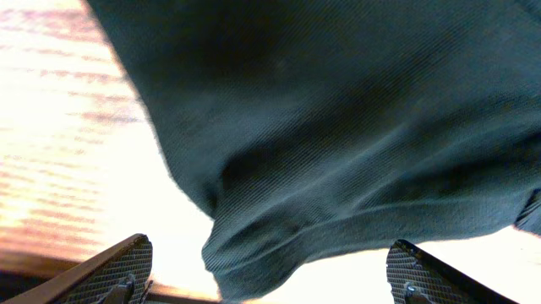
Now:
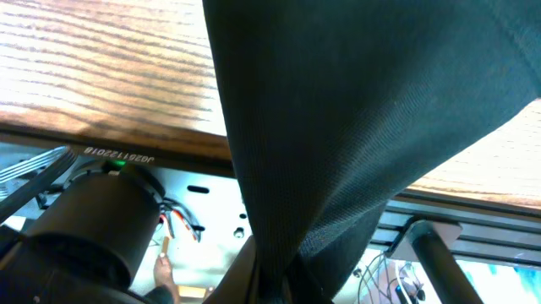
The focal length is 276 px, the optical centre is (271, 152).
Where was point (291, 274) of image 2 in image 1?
on the gripper
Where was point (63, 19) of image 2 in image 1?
out of view
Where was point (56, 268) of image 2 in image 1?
on the gripper
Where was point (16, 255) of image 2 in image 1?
on the gripper
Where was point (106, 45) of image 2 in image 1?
out of view
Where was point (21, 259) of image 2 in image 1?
on the gripper
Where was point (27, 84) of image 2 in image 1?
out of view
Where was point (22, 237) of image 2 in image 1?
on the gripper
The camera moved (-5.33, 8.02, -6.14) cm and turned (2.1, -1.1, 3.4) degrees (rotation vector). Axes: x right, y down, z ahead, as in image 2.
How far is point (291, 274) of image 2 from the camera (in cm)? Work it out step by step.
Match in image 1: it moves with the camera, so can't triangulate
Estimated depth ≈ 6.7 cm
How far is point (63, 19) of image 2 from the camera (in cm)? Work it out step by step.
Match in image 1: out of view, so can't triangulate
Estimated depth ≈ 16.0 cm
